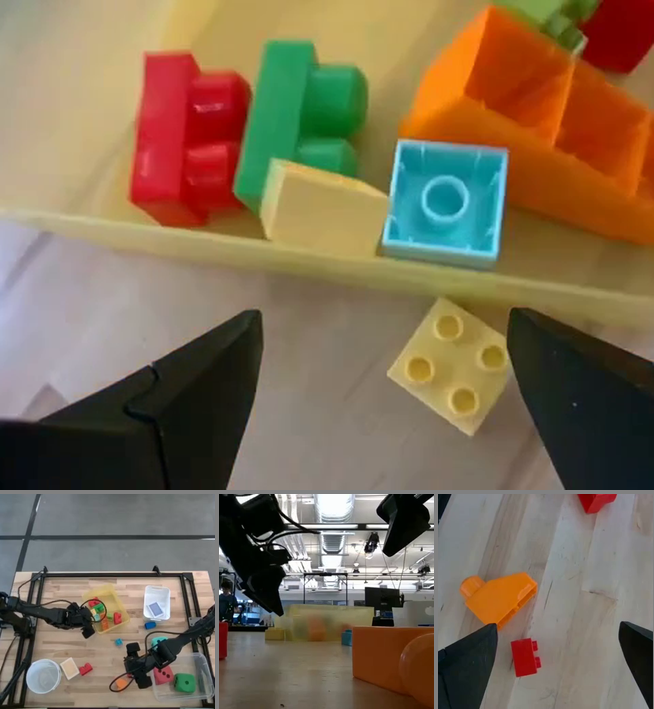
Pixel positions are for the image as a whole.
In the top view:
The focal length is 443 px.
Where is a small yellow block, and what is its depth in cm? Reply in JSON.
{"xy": [451, 364], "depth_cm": 13.8}
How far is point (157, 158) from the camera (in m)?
0.163
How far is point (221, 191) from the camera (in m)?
0.165
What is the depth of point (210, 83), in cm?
16.9
